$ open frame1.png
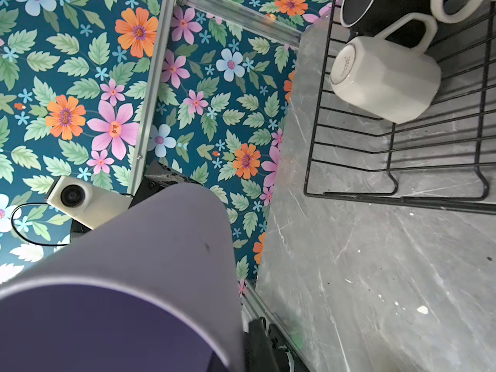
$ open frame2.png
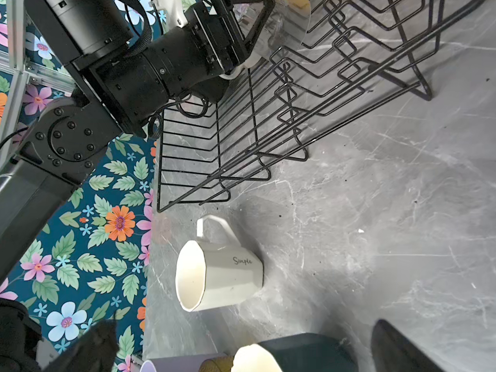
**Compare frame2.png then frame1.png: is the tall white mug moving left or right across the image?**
right

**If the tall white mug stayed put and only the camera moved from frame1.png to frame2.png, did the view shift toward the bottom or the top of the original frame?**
the top

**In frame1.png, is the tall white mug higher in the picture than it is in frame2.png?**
yes

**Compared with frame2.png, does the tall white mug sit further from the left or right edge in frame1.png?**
left

